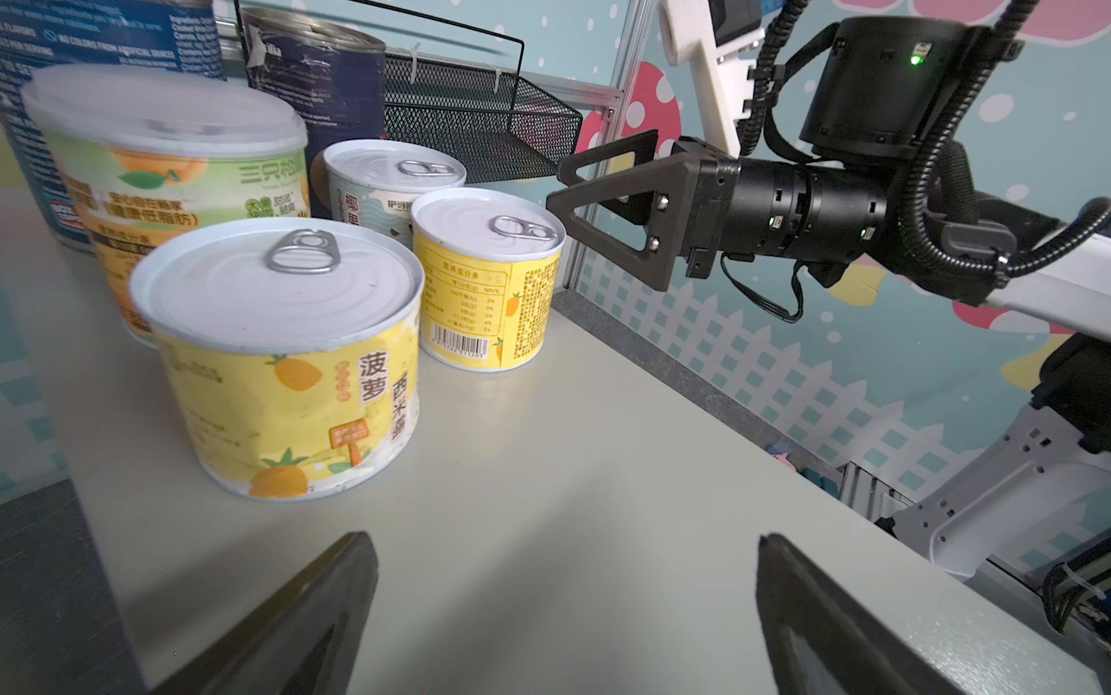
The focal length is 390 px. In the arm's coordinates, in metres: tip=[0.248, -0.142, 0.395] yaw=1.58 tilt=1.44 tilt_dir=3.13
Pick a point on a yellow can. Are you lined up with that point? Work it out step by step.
Yellow can: pixel (279, 305)
Going straight down, the gripper lands at: (533, 631)
Offset right in the image: about -0.088 m
Offset up in the image: about 0.048 m
Image right, in the arm's axes = (cos(yaw), sin(yaw)) = (cos(1.58), sin(1.58)) = (-0.009, 1.000)
Image up, in the arm's axes = (-sin(yaw), cos(yaw)) = (-1.000, -0.009)
Move = offset right * image right + offset up * image up = -0.088 * (-0.009, 1.000) + 0.048 * (-1.000, -0.009) = (-0.047, -0.088) m
Goal = tip + move = (0.248, -0.142) + (-0.047, -0.088) = (0.201, -0.230) m
Distance to move = sqrt((-0.047)^2 + (-0.088)^2) = 0.100 m
Lined up (within 0.02 m)? 0.100 >= 0.02, so no
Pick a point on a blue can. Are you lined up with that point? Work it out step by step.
Blue can: pixel (117, 32)
Going straight down, the gripper lands at: (533, 631)
Offset right in the image: about -0.195 m
Offset up in the image: about 0.145 m
Image right, in the arm's axes = (cos(yaw), sin(yaw)) = (cos(1.58), sin(1.58)) = (-0.009, 1.000)
Image up, in the arm's axes = (-sin(yaw), cos(yaw)) = (-1.000, -0.009)
Move = offset right * image right + offset up * image up = -0.195 * (-0.009, 1.000) + 0.145 * (-1.000, -0.009) = (-0.143, -0.196) m
Goal = tip + move = (0.248, -0.142) + (-0.143, -0.196) = (0.105, -0.338) m
Distance to move = sqrt((-0.143)^2 + (-0.196)^2) = 0.243 m
Lined up (within 0.02 m)? 0.243 >= 0.02, so no
